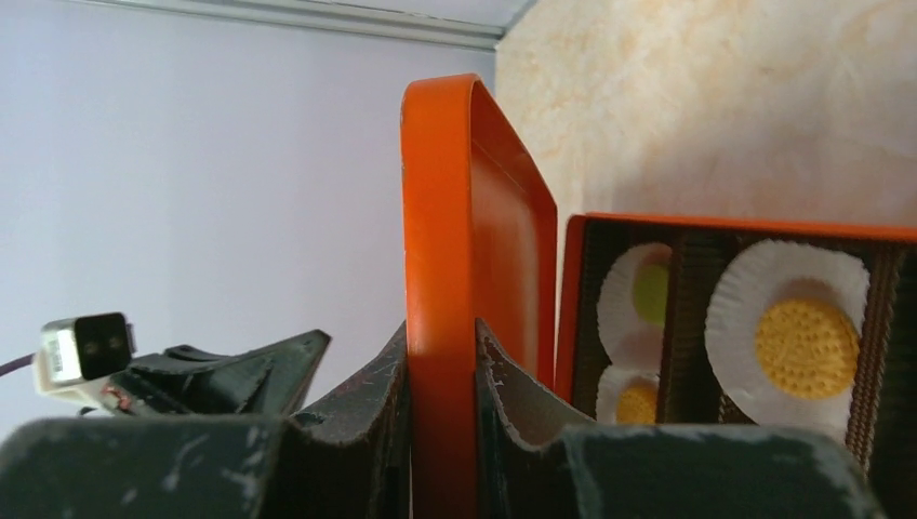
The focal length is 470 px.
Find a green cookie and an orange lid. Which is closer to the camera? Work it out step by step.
Green cookie: pixel (651, 283), depth: about 33.0 cm
Orange lid: pixel (456, 148), depth: about 10.6 cm
Compare the depths: 10.6 < 33.0
Closer: orange lid
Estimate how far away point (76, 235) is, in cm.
60.8
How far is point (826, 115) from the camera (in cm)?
22.5
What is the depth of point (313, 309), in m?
0.697
